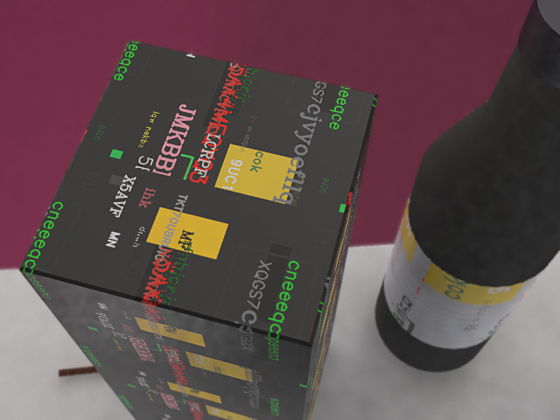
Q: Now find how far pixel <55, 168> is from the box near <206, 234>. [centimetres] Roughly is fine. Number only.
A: 130
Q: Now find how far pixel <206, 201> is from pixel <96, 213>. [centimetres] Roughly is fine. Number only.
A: 3
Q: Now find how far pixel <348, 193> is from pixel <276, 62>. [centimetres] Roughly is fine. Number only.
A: 138
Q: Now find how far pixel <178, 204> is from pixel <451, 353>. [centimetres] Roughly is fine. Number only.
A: 21
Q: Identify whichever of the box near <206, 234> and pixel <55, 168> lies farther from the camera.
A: pixel <55, 168>
